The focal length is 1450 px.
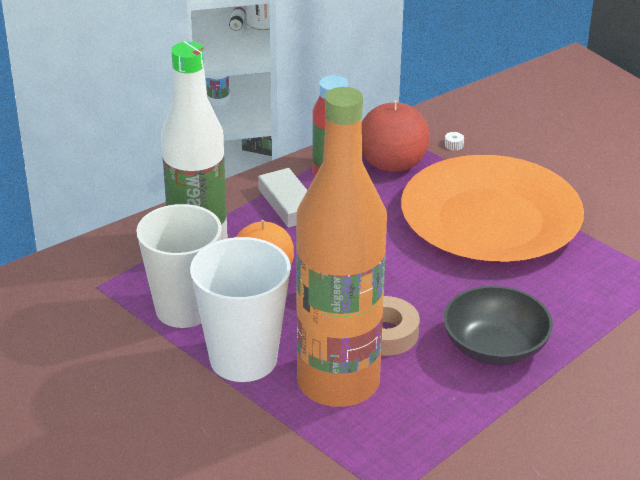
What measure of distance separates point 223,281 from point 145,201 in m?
1.367

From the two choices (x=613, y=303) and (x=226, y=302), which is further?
(x=613, y=303)

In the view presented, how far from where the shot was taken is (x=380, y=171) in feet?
5.229

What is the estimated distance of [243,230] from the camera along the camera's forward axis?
1422 millimetres

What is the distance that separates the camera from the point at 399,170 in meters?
1.573

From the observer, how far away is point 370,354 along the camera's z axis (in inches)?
50.19

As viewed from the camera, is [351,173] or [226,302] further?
[226,302]

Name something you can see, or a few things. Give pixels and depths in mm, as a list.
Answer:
- bottle [193, 139]: 1373 mm

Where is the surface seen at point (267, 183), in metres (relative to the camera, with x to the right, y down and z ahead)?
(-0.056, -0.060, 1.540)

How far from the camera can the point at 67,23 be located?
2495 mm

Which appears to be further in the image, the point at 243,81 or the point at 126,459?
the point at 243,81

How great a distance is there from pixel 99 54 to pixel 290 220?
1.108m

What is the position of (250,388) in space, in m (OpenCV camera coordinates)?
(-0.063, 0.135, 1.316)

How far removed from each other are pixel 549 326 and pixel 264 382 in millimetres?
268

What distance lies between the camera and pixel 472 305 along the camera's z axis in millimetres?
1384

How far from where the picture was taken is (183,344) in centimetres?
136.3

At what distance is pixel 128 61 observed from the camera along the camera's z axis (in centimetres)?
249.9

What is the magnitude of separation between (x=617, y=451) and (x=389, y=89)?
158.3 cm
